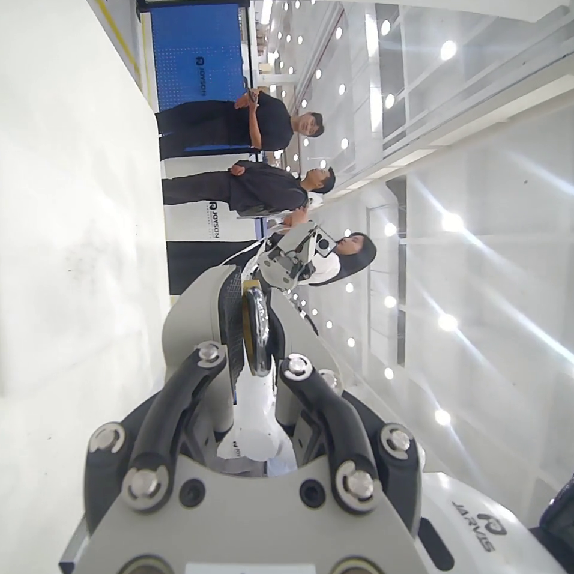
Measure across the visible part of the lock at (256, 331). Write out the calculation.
True size ≈ 4.1 cm
Edge pixels: (252, 280), (260, 377)
Size in the image = √((260 - 252)² + (377 - 280)²) = 97 px
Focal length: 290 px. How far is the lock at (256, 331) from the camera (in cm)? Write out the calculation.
Distance = focal length × true size / size in the image = 290 × 4.1 / 97 = 12.3 cm
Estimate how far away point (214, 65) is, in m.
2.805
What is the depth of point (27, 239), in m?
0.236
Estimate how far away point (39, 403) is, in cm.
24.0
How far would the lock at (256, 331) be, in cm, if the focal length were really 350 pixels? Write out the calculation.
Distance = focal length × true size / size in the image = 350 × 4.1 / 97 = 14.8 cm
